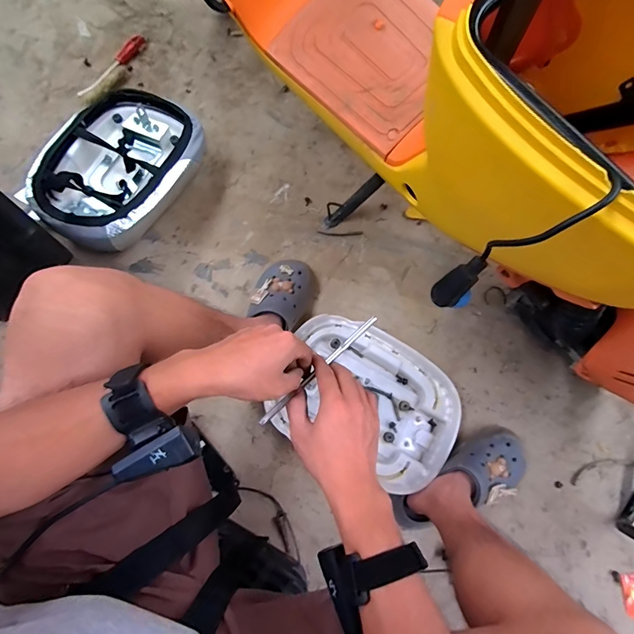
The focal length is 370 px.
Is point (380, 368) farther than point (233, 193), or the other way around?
point (233, 193)

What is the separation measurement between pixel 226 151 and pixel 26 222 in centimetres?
44.3

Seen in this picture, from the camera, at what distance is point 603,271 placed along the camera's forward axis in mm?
326

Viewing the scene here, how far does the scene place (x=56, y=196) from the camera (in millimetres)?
718

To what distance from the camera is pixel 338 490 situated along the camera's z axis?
13.36 inches

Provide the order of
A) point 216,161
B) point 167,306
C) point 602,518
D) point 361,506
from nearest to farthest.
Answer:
1. point 361,506
2. point 167,306
3. point 602,518
4. point 216,161

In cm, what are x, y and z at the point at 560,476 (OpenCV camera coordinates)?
(46.8, 30.7, 72.0)

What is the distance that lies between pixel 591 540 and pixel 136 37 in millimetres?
1488

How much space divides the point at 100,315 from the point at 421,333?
24.04 inches

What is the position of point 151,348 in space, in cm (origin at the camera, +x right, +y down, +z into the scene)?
(-19.4, 3.7, 43.7)

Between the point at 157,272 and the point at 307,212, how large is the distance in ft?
1.168

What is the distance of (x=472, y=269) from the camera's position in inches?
15.17

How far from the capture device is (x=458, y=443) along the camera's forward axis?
0.729 metres

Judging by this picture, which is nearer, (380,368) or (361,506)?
(361,506)

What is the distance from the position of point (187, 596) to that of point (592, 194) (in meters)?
0.507

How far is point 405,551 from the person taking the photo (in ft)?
1.036

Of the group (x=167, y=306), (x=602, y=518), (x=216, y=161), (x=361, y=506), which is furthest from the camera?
(x=216, y=161)

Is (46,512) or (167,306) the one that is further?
(167,306)

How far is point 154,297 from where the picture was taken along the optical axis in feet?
1.424

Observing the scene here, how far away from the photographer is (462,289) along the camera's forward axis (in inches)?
15.59

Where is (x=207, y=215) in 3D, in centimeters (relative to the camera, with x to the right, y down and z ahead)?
(-24.5, -22.6, 83.6)

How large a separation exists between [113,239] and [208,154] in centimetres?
32.0

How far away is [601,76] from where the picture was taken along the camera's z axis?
0.560m
